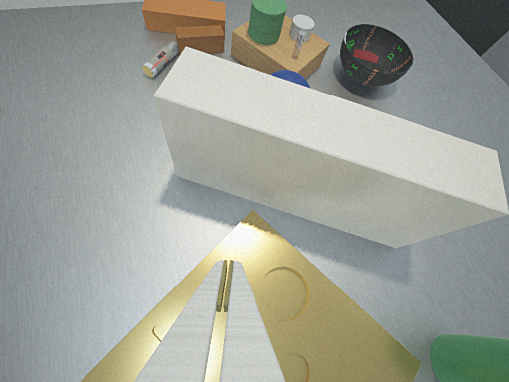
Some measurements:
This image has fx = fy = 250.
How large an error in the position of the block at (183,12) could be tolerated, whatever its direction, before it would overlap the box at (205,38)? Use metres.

0.008 m

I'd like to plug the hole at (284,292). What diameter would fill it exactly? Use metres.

0.041 m

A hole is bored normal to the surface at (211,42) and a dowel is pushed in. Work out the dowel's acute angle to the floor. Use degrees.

0 degrees

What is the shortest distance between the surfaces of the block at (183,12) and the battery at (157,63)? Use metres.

0.032 m

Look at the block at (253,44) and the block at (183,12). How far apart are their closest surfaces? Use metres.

0.024 m

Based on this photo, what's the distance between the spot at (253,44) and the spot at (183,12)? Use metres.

0.097 m

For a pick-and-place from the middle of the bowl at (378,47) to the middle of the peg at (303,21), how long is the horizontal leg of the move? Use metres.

0.099 m

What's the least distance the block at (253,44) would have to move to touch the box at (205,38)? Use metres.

0.009 m

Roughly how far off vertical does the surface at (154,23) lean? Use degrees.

0 degrees

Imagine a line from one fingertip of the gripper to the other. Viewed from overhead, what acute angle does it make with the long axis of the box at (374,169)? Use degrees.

15 degrees

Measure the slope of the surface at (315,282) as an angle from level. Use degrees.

0 degrees

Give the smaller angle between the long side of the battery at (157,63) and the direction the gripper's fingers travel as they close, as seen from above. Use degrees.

66 degrees

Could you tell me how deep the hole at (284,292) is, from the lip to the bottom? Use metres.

0.005 m

